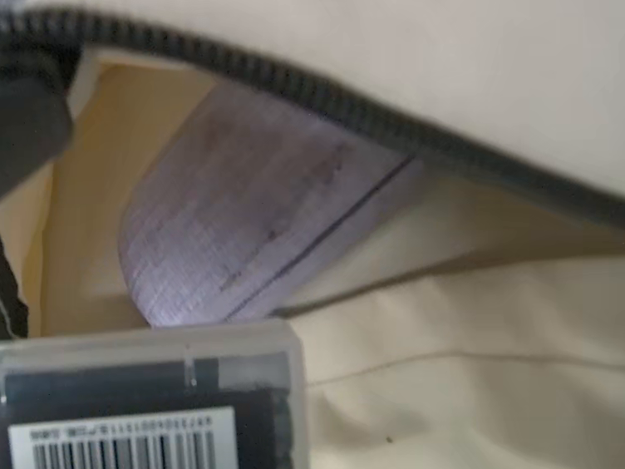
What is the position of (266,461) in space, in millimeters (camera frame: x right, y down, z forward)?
(-7, 32, 84)

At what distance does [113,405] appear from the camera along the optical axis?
7.7 centimetres

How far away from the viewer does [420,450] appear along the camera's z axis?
165 mm

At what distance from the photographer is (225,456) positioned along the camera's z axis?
0.269ft

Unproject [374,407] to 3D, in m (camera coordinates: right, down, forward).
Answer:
(0.015, 0.045, 0.167)

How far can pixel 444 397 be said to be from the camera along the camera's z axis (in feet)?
0.534

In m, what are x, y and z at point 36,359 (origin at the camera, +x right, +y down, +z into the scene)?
(-0.040, 0.017, 0.074)

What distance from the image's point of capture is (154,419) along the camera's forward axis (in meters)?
0.079

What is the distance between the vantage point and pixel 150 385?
79mm

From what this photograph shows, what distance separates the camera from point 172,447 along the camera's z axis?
79 millimetres

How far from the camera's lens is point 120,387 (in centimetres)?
7.7

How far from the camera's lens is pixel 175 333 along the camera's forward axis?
0.272 feet
